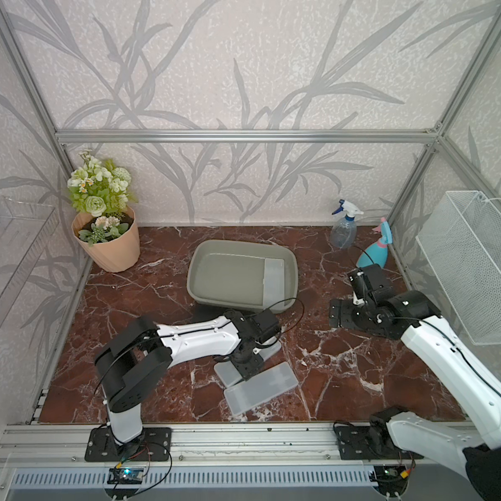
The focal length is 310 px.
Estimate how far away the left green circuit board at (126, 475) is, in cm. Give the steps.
Actual span ≈ 7.9 cm
Edges: (108, 475), (143, 475)
Apparent span = 143 - 108 = 35 px
Distance = focal length · actual span / apparent span = 310 · 7.9 / 35 = 70.0 cm
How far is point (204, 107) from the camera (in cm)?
92.0
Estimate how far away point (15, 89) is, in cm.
81.2
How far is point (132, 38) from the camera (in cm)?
77.9
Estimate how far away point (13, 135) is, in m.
0.81
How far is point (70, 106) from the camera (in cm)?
90.8
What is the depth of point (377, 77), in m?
0.86
